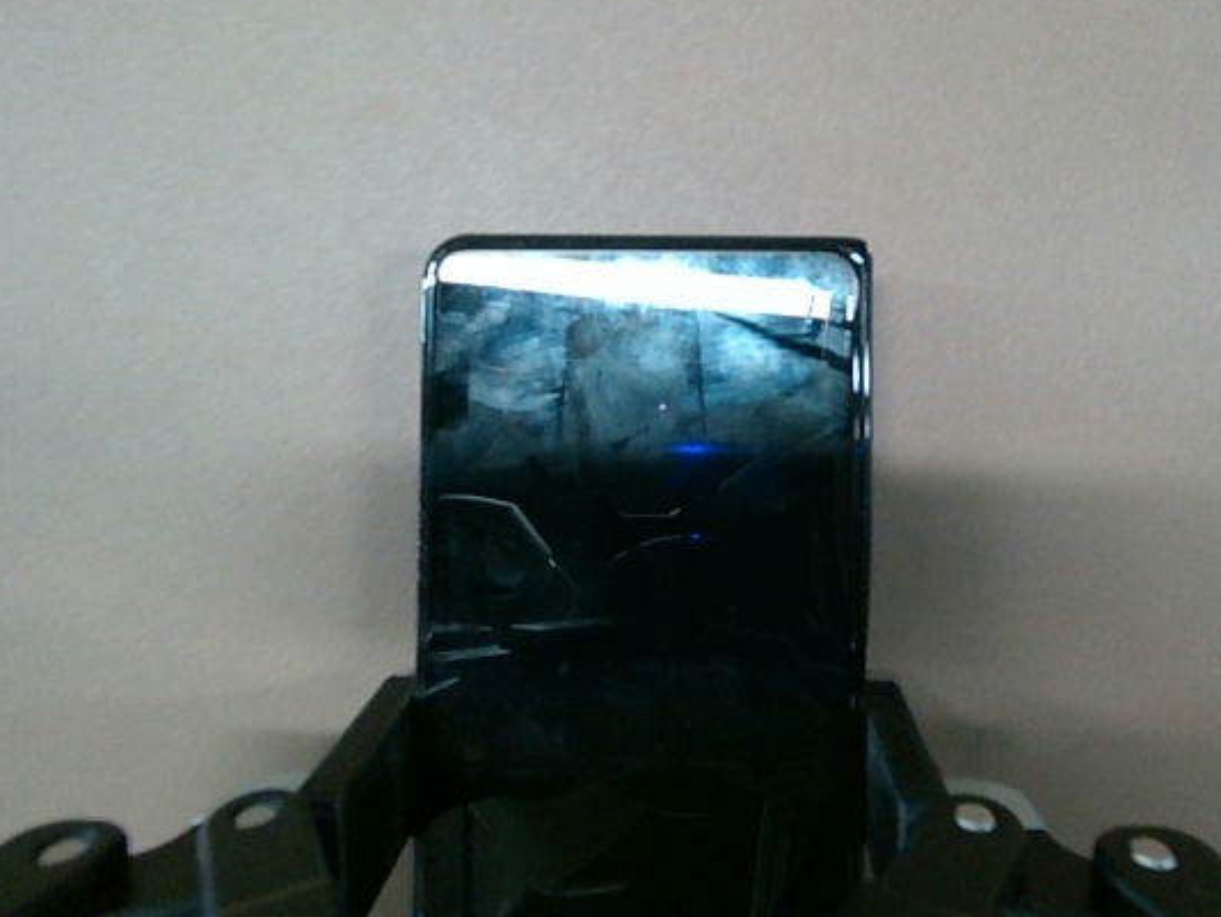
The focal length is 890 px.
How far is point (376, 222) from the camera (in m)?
0.154
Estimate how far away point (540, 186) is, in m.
0.155
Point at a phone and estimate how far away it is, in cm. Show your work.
Location: (641, 641)
Edge pixels: (422, 575), (868, 578)
Span in the image = sqrt((868 - 422)^2 + (578 - 575)^2) = 446 px
True span: about 6.7 cm
Depth = focal length * true span / span in the image = 890 * 6.7 / 446 = 13.4 cm
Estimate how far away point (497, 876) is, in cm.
13.1
